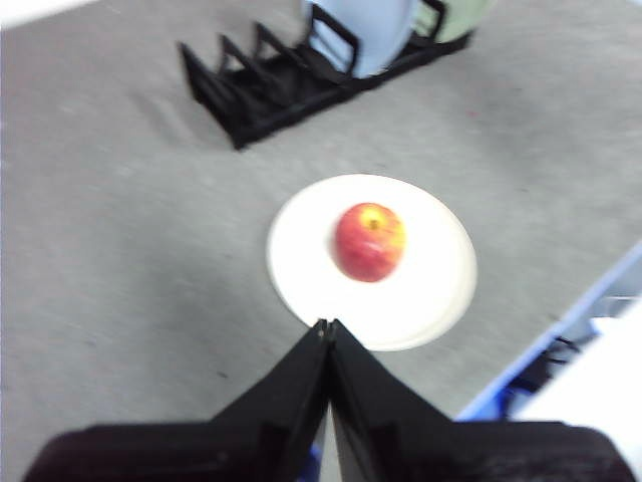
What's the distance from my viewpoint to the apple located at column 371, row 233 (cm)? 43.3 cm
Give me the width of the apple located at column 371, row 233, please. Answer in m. 0.067 m
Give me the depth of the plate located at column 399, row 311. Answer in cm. 44.3 cm
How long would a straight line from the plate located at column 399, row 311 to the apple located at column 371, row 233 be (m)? 0.082 m
